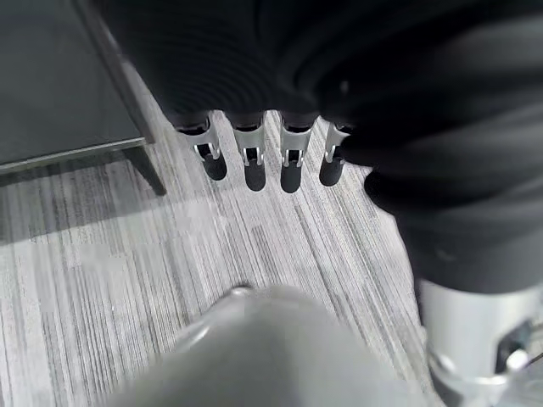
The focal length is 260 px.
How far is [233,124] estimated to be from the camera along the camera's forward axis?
13.6 cm

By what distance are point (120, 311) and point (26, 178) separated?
391 millimetres

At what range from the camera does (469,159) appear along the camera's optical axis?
0.06m

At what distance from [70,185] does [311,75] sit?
0.75 m

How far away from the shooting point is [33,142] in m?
0.38

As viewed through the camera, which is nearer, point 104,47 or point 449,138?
point 449,138

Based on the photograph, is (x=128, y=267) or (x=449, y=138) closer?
(x=449, y=138)

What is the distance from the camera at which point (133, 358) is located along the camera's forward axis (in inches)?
21.18

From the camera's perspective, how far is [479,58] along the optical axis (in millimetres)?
50

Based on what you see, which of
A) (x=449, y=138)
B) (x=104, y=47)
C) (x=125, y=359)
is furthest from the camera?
(x=125, y=359)

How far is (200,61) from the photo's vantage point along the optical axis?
0.262ft

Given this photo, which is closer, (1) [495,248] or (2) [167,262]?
(1) [495,248]

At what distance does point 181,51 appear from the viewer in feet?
0.25

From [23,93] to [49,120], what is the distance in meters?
0.04

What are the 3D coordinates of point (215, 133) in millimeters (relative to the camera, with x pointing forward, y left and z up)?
(143, 34, 47)

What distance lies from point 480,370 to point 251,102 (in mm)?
142

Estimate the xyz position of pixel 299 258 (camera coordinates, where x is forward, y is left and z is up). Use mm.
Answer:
(651, -54, -97)

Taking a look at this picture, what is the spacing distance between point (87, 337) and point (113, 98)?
0.47 meters

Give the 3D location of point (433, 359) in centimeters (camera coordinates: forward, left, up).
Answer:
(12.0, -7.1, -6.3)

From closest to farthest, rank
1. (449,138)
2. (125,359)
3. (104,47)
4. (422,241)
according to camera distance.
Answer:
(449,138), (422,241), (104,47), (125,359)

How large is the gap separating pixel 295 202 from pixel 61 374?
0.61m

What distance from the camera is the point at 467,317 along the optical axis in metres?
0.09

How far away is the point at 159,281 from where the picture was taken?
58.9cm
